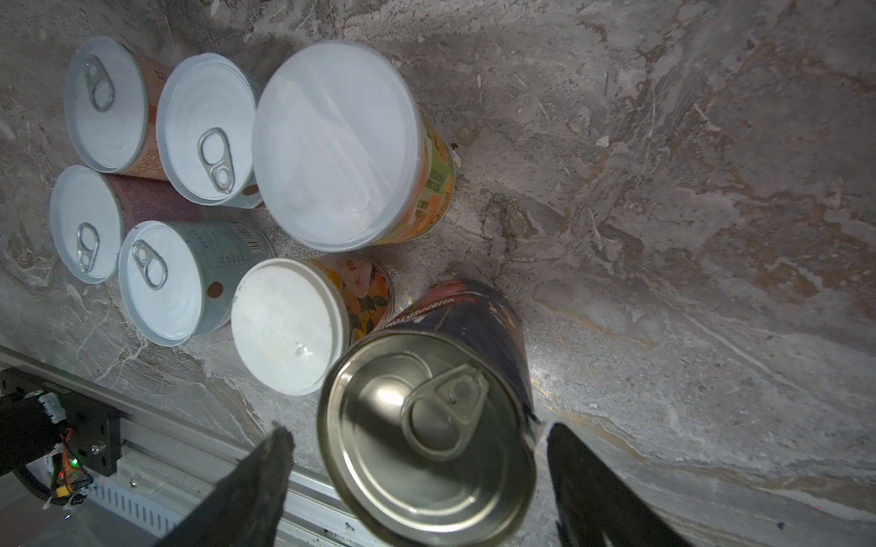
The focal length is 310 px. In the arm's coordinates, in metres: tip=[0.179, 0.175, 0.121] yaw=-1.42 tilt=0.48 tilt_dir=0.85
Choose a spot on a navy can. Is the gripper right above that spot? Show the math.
Navy can: at (428, 408)
Going straight down, the gripper lands at: (416, 435)
Gap right in the image ≈ 0.003 m
Gap up in the image ≈ 0.009 m
Image right, in the arm's axes = (cos(yaw), sin(yaw)) = (cos(-1.42), sin(-1.42)) = (0.150, -0.989)
Image up, in the arm's axes = (-sin(yaw), cos(yaw)) = (0.989, 0.150)
Move = gap right · image right + gap up · image up = 0.003 · (0.150, -0.989) + 0.009 · (0.989, 0.150) = (0.009, -0.002) m
Goal = tip + move = (0.179, 0.175) + (0.009, -0.002) = (0.188, 0.173) m
Distance to move = √(0.009² + (-0.002)²) = 0.009 m
Lined up (within 0.02 m)? 0.009 < 0.02, so yes
